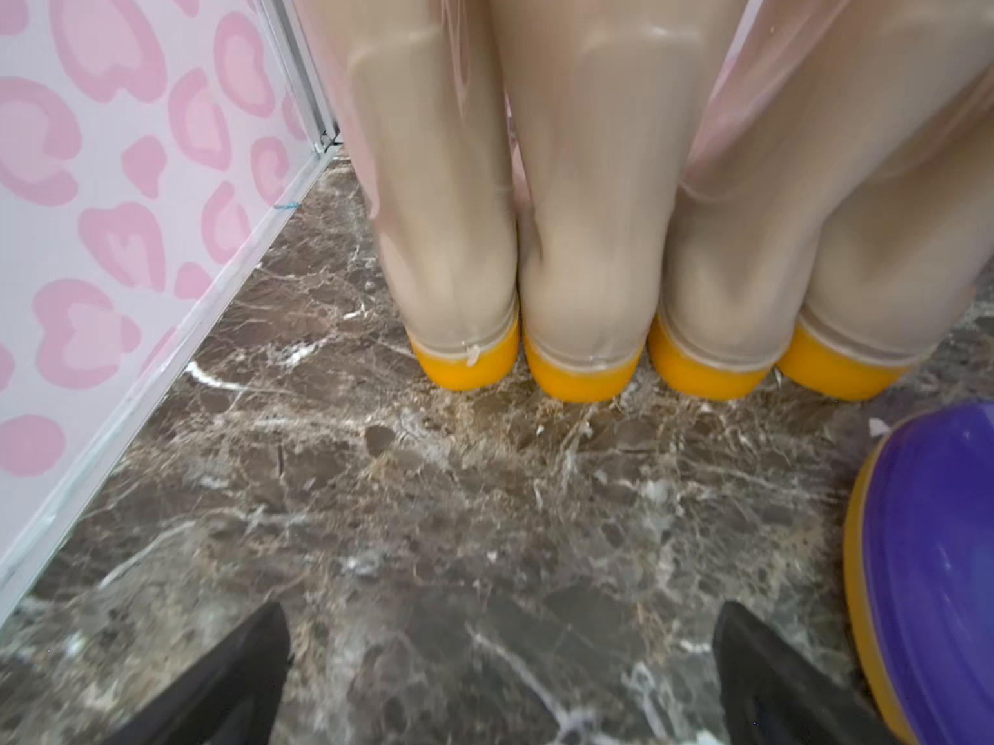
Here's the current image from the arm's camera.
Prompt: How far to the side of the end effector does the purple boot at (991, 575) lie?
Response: right by 0.144 metres

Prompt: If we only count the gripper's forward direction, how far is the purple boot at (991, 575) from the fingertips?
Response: 0.026 metres

